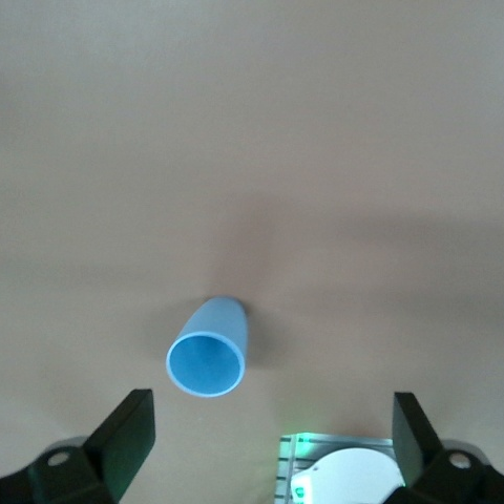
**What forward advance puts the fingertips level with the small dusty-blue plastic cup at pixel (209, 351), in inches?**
12.0 inches

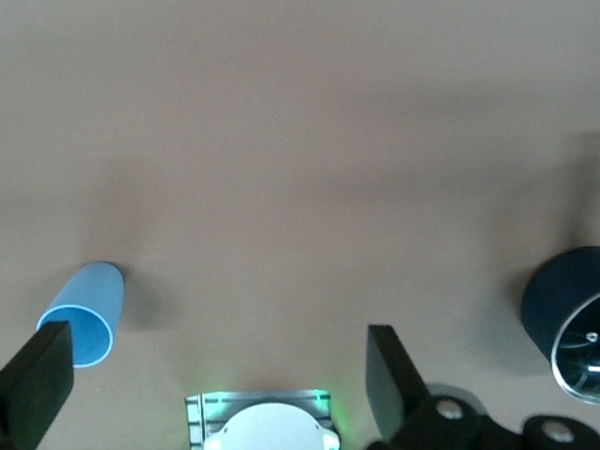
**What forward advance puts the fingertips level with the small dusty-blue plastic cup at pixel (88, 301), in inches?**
13.4 inches

